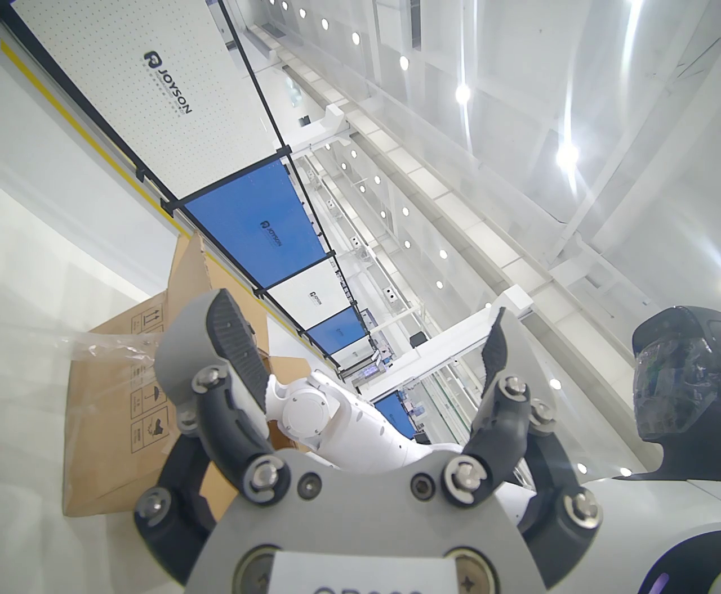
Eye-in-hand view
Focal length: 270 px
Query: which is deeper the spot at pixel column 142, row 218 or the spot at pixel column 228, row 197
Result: For the spot at pixel column 142, row 218 versus the spot at pixel column 228, row 197, the deeper object is the spot at pixel column 228, row 197.
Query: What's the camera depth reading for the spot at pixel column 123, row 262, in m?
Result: The range from the camera to the spot at pixel column 123, row 262 is 1.45 meters.
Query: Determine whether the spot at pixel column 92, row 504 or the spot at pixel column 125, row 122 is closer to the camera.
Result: The spot at pixel column 92, row 504 and the spot at pixel column 125, row 122 differ in depth, and the closer of them is the spot at pixel column 92, row 504.
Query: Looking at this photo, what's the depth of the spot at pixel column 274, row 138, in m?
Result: Along the camera's viewing axis, the spot at pixel column 274, row 138 is 2.29 meters out.
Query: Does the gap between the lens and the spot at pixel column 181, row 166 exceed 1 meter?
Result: yes
